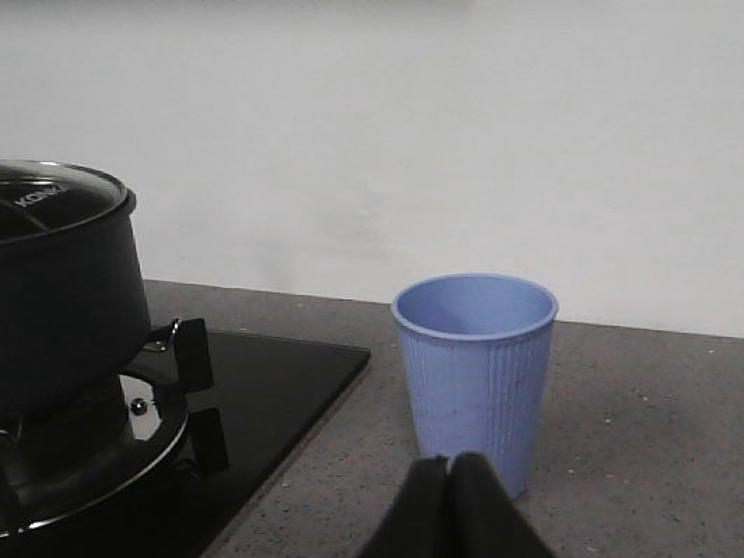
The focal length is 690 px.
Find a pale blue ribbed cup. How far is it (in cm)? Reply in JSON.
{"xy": [505, 315], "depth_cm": 37.2}
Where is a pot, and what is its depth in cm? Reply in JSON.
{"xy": [73, 299], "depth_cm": 33.2}
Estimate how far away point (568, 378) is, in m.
0.50
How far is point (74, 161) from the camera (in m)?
0.62
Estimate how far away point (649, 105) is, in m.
0.49
